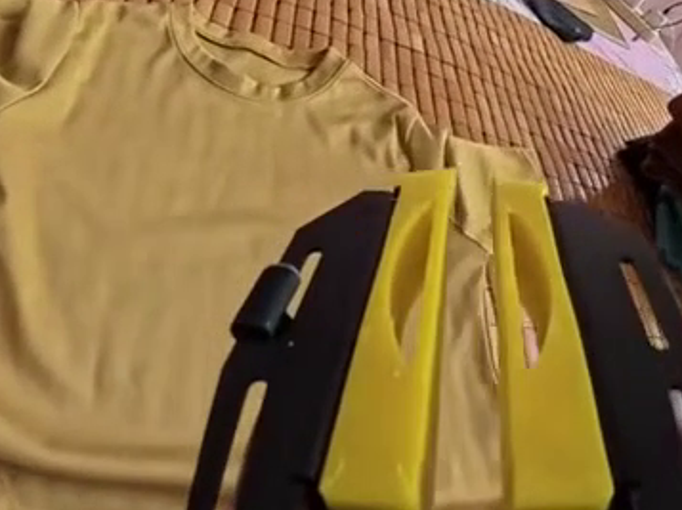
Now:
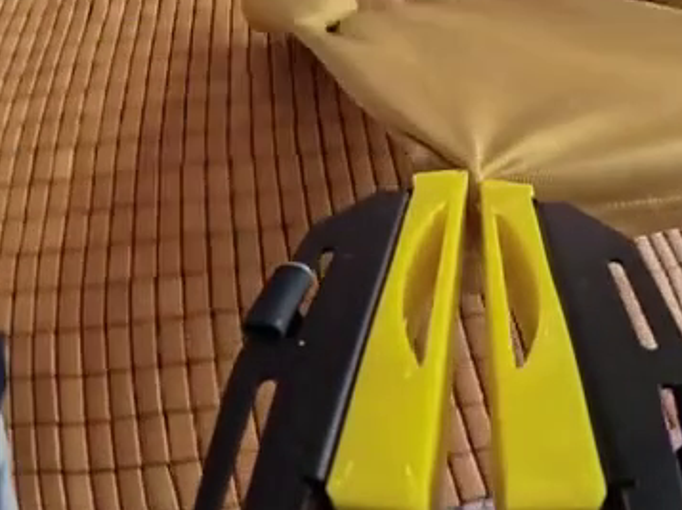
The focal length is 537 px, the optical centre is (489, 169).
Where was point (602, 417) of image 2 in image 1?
on the gripper
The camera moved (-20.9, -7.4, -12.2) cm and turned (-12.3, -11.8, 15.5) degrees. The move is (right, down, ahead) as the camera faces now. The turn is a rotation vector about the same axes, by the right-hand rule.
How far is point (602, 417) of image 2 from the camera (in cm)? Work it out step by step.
In image 1: it moves with the camera, so can't triangulate
Estimated depth ≈ 7.1 cm
